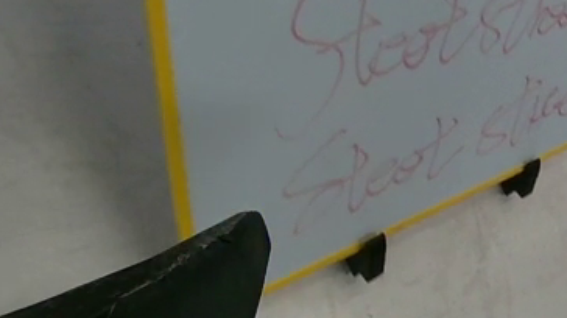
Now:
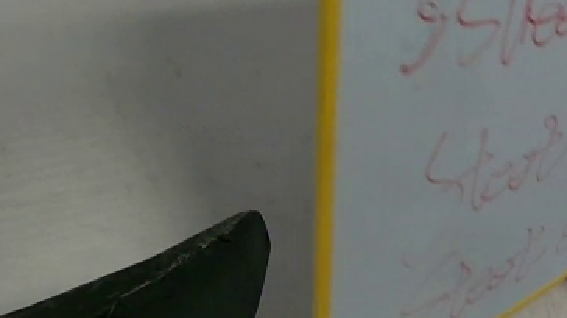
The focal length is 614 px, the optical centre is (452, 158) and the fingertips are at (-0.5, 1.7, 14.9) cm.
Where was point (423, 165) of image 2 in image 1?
[287, 18]
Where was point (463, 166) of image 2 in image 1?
[340, 27]
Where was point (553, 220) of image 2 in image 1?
[468, 114]
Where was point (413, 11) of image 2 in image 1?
out of view
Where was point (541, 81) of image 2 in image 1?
out of view
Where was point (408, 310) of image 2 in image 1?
[292, 191]
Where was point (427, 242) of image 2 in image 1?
[305, 113]
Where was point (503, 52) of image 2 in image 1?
out of view
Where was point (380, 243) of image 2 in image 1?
[243, 105]
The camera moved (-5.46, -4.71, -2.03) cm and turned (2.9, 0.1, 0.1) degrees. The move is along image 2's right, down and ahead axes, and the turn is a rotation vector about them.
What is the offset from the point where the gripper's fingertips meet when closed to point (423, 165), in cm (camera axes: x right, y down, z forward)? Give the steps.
Match in image 1: (287, 18)
Lens distortion: small
With the camera's turn undone = (287, 18) rotated by (-2.9, -0.1, -0.1) degrees = (287, 51)
Parallax in x = 287 − 423 = -136 px
Pixels from centre = 287 − 452 = -165 px
Depth = (focal length × move right − pixels from centre × move ahead) ÷ parallax = (614 × (-5.46) − (-165) × (-2.03)) ÷ (-136) = (-3352.44 − 334.95) ÷ (-136) = -3687.39 ÷ (-136) = 27.1 cm
Right of the camera = (x − centre x) × depth ÷ focal length = (423 − 452) × 27.1 ÷ 614 = -1.3 cm
Down from the camera = (y − centre y) × depth ÷ focal length = (165 − 158) × 27.1 ÷ 614 = 0.3 cm
Offset = (right, down, depth) − fingertips = (-1.3, 0.3, 27.1) − (-0.5, 1.7, 14.9) = (-0.8, -1.4, 12.2) cm
Would closing now pinch that exact spot? no
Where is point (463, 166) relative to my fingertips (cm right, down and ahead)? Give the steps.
Match in image 1: (340, 27)
Lens distortion: small
With the camera's turn undone = (340, 27) rotated by (-2.9, -0.1, -0.1) degrees = (340, 59)
Parallax in x = 340 − 463 = -123 px
Pixels from centre = 340 − 452 = -112 px
Depth = (focal length × move right − pixels from centre × move ahead) ÷ parallax = (614 × (-5.46) − (-112) × (-2.03)) ÷ (-123) = (-3352.44 − 227.36) ÷ (-123) = -3579.8 ÷ (-123) = 29.1 cm
Right of the camera = (x − centre x) × depth ÷ focal length = (463 − 452) × 29.1 ÷ 614 = 0.5 cm
Down from the camera = (y − centre y) × depth ÷ focal length = (166 − 158) × 29.1 ÷ 614 = 0.4 cm
Offset = (right, down, depth) − fingertips = (0.5, 0.4, 29.1) − (-0.5, 1.7, 14.9) = (1.0, -1.3, 14.2) cm
Would closing now pinch that exact spot? no
